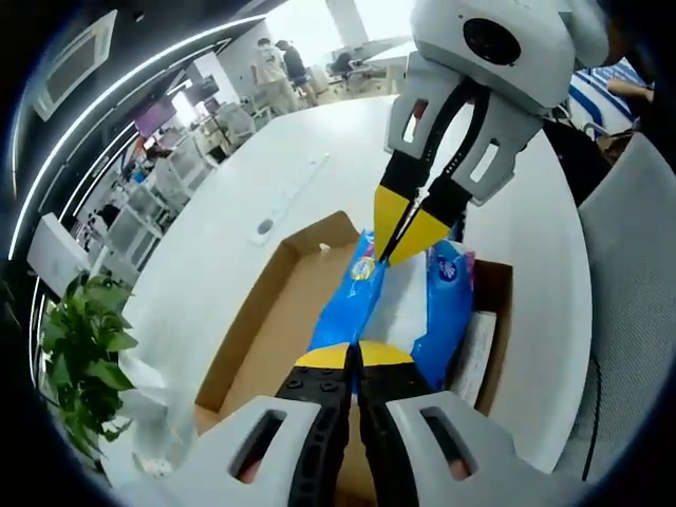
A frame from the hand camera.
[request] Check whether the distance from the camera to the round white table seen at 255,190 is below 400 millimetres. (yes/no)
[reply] no
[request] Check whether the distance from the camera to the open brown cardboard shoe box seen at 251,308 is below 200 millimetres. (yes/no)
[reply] no
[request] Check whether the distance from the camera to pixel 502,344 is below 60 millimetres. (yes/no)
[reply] no
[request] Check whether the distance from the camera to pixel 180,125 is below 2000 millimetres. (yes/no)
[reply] no
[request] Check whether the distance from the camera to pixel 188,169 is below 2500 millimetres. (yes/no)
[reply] yes
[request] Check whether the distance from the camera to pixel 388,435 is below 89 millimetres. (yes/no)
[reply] yes
